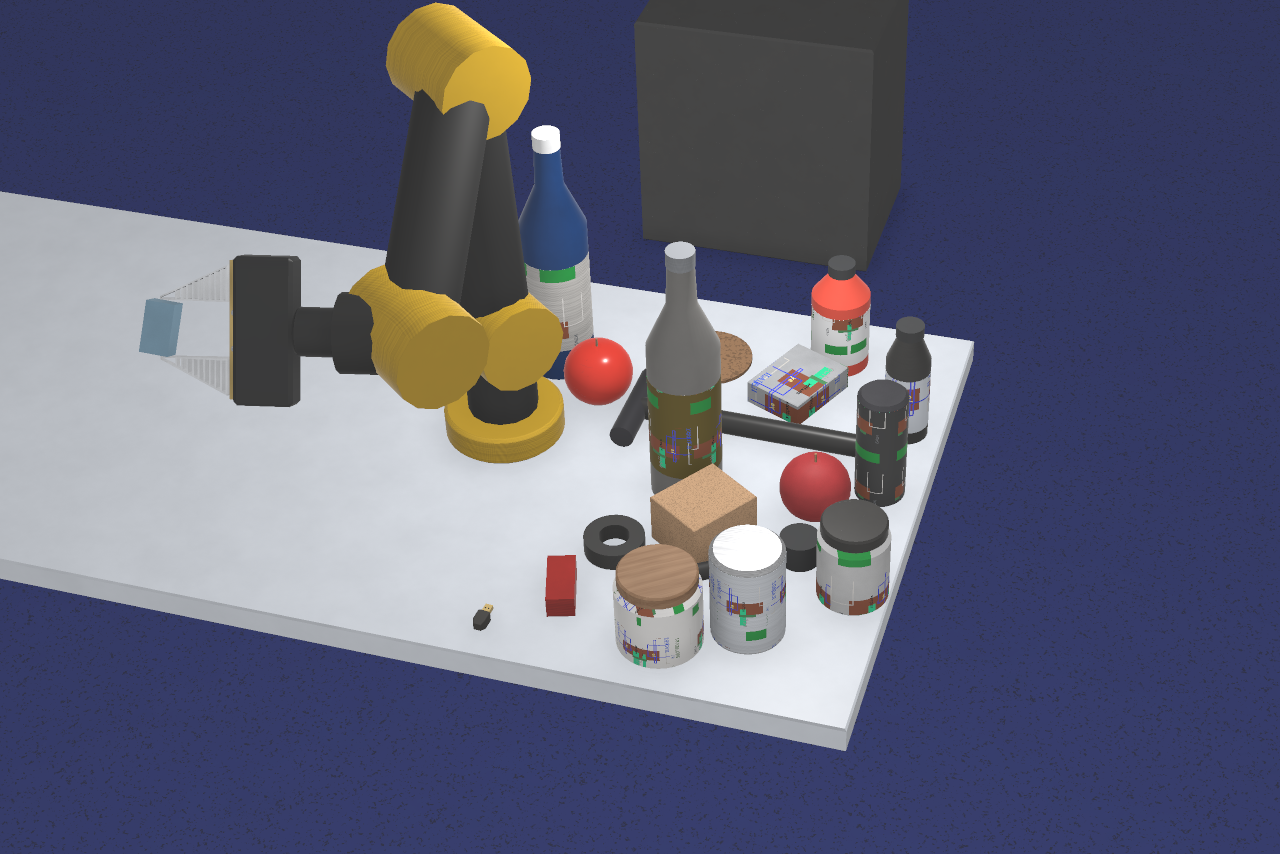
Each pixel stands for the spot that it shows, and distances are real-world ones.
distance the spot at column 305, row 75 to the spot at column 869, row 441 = 2.65 meters.
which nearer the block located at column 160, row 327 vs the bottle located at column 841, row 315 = The block.
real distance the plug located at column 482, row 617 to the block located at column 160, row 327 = 0.42 meters.
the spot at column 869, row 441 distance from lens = 2.28 meters.
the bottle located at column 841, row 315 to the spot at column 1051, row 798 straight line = 0.93 meters.
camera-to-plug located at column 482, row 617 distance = 2.20 meters.
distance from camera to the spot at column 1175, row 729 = 3.13 meters.
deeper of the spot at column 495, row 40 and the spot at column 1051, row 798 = The spot at column 1051, row 798.
